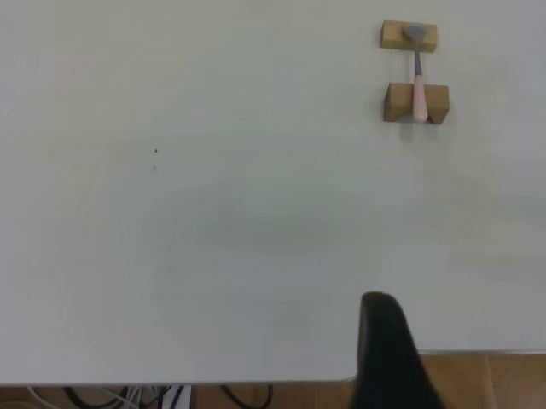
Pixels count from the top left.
(1) What's the camera depth reading for the spoon located at x=418, y=95, in centimetres? Just the number.
Solution: 53.0
(2) camera to the surface at x=151, y=321 distance pls
I need it in centimetres. Just the number.
Solution: 46.8
(3) Depth to the surface at x=356, y=45, please. I need it in centimetres. Just the number.
Solution: 60.5
(4) Depth to the surface at x=485, y=259, please. I need it in centimetres. Just the number.
Solution: 49.3
(5) Work out how far the surface at x=421, y=236 is from the camera's viewpoint. I need it in centimetres. Just the number.
Solution: 50.2
(6) Would the surface at x=206, y=94 be more than 45 centimeters from the camera in this shot? Write 1 for yes and 0 for no.
Solution: 1
(7) Which sits in front relative to the camera, the surface at x=514, y=373 or the surface at x=283, y=22?
Solution: surface at x=283, y=22
(8) How far is the surface at x=485, y=259 located from the spoon located at x=418, y=95, in centimetres? Just the number.
Solution: 17.4
